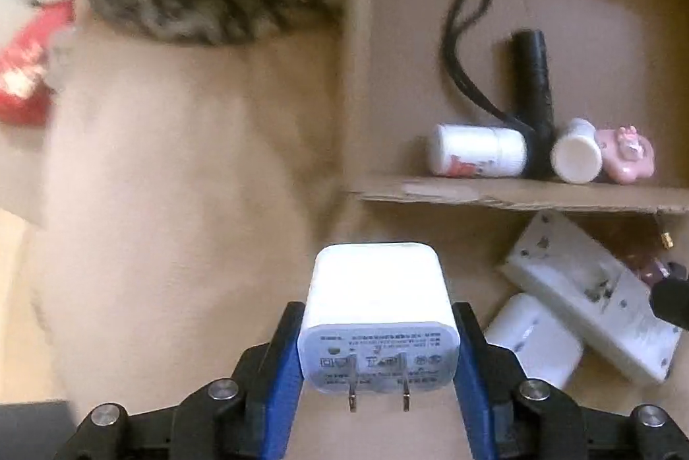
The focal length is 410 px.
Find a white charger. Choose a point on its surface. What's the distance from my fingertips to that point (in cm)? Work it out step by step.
Where the fingertips would meet: pixel (377, 310), depth ≈ 13.1 cm
White charger: pixel (380, 329), depth ≈ 9.7 cm
Forward = object depth - fingertip depth = 9.7 - 13.1 = -3.4 cm
Right of the fingertips ≈ 0.1 cm
Down from the fingertips ≈ -0.4 cm
Straight-line distance = √(forward² + right² + down²) = √((-3.4)² + 0.1² + (-0.4)²) = 3.4 cm
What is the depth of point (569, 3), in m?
0.223
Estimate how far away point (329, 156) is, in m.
0.208
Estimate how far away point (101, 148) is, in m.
0.196
